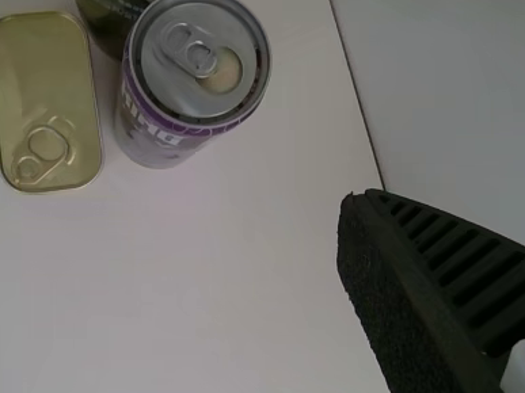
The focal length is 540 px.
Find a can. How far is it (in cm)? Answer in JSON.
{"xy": [197, 54], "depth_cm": 20.1}
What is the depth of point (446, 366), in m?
0.068
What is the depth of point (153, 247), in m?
0.340
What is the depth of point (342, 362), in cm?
35.4
